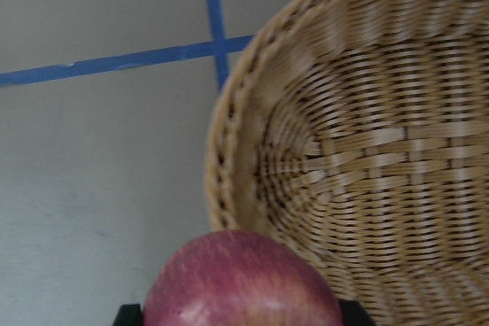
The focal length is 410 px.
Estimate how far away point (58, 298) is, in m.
0.319
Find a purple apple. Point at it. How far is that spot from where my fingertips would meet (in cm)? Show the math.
Where the fingertips would meet: pixel (237, 320), depth ≈ 16.0 cm
Purple apple: pixel (237, 312), depth ≈ 12.3 cm
Ahead = object depth − fingertip depth = 12.3 − 16.0 = -3.7 cm
Right of the fingertips ≈ -0.3 cm
Down from the fingertips ≈ -1.6 cm
Distance = √(ahead² + right² + down²) = √((-3.7)² + (-0.3)² + (-1.6)²) = 4.0 cm
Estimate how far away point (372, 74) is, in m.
0.283
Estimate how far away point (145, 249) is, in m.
0.315
